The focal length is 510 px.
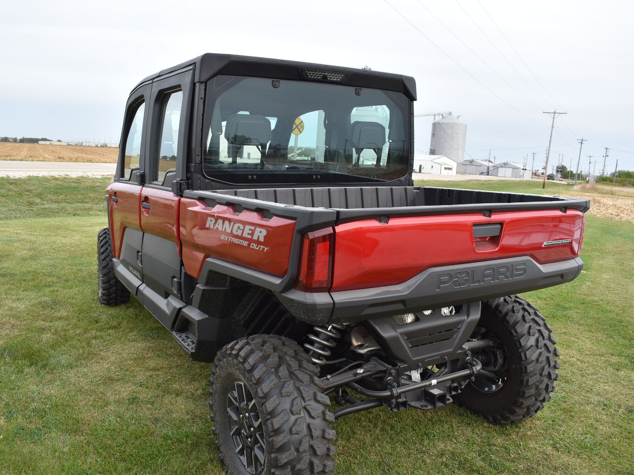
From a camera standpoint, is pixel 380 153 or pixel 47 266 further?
pixel 47 266

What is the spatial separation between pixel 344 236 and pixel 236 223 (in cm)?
66

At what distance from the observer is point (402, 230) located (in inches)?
90.2

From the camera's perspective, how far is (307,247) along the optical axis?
2139 mm

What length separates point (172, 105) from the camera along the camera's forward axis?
11.7ft

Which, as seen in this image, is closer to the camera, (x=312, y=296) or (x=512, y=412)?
(x=312, y=296)

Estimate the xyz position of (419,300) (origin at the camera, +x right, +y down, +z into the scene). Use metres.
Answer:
(0.48, 0.29, 2.39)

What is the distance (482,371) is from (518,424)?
0.50 meters

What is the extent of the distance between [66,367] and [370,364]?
2.59m

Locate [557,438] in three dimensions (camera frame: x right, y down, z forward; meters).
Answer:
(1.54, 1.29, 3.30)

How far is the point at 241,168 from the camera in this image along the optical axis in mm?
3364

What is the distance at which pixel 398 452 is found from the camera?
10.0 feet

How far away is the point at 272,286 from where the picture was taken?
7.50ft

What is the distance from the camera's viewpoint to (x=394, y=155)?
13.1 ft

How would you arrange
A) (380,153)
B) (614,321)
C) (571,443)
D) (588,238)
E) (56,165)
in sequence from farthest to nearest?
(56,165) > (588,238) > (614,321) > (380,153) > (571,443)

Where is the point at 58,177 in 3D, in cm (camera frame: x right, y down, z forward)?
(-944, -219, 1882)

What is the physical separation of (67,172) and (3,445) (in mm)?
23133

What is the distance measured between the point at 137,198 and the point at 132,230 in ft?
1.30

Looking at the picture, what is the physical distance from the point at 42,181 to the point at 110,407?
1598 centimetres

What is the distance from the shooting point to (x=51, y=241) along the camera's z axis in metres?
8.98

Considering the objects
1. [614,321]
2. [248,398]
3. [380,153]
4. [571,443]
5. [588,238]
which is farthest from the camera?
[588,238]

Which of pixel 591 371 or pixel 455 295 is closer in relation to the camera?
pixel 455 295

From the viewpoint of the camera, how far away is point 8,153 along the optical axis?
43.6m
